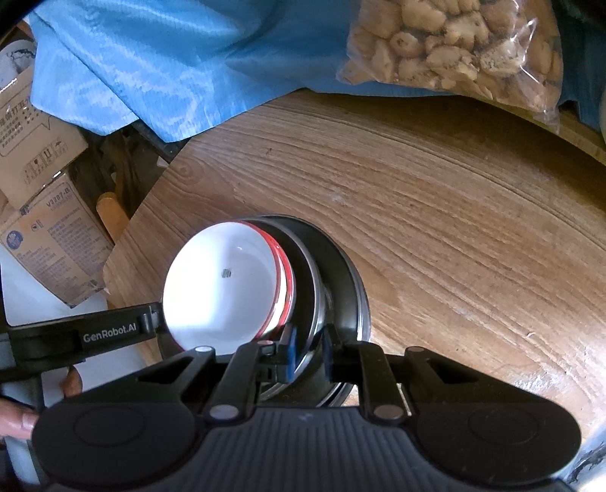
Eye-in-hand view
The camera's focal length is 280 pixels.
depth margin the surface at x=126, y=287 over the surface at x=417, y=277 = 12.4 centimeters.
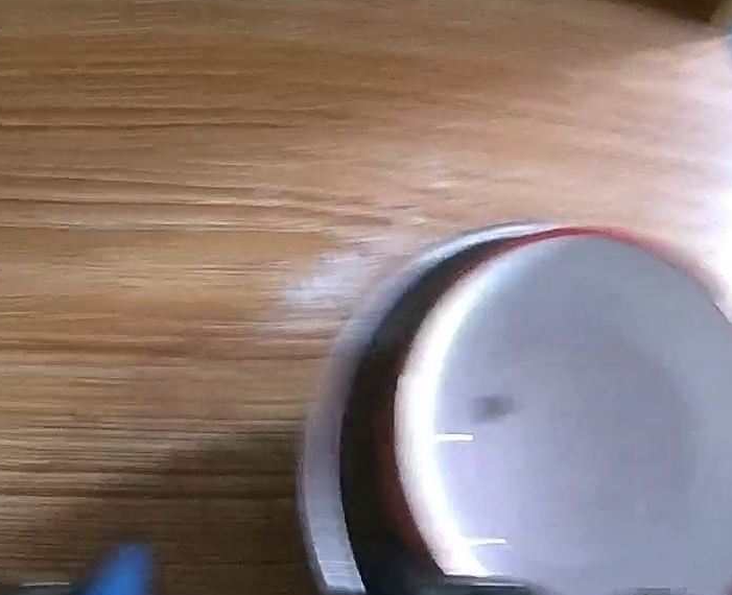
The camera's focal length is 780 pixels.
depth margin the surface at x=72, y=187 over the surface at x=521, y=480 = 6.4 centimeters.
